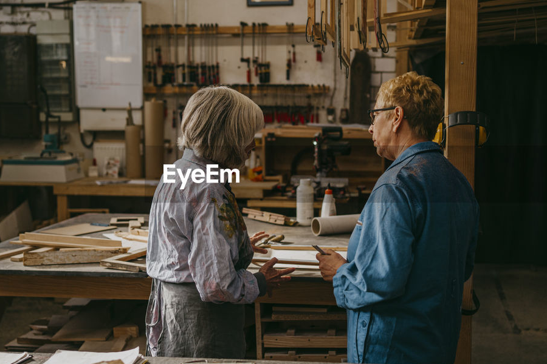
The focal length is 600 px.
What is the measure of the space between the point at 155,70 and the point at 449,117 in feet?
14.0

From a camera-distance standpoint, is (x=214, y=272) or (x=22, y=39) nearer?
(x=214, y=272)

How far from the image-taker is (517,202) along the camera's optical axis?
5.68 m

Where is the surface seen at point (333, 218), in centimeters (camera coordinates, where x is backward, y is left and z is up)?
(-320, -32, -19)

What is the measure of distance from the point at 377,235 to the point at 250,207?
3.02 metres

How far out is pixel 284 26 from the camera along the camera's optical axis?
18.9 ft

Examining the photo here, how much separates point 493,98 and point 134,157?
3.39 m

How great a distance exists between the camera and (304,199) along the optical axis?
11.2 ft

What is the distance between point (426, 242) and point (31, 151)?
5290 mm

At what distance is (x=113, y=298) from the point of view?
2.58m

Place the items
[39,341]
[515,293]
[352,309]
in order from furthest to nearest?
1. [515,293]
2. [39,341]
3. [352,309]

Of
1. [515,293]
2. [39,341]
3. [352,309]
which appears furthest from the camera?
[515,293]

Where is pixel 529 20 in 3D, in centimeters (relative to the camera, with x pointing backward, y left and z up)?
(-370, -156, 99)

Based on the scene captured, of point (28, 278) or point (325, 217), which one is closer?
point (28, 278)

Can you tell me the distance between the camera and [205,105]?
1.91 meters

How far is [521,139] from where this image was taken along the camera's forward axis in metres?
5.64

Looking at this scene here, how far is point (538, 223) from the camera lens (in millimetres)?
5651

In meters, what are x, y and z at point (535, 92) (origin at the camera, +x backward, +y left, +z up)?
(-5.59, -2.41, 0.83)

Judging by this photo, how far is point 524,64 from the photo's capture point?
18.3 ft

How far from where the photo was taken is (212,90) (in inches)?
76.1

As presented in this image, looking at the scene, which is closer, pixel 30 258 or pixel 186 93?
pixel 30 258

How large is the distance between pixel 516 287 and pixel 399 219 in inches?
161

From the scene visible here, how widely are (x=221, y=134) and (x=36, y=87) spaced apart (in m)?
4.59
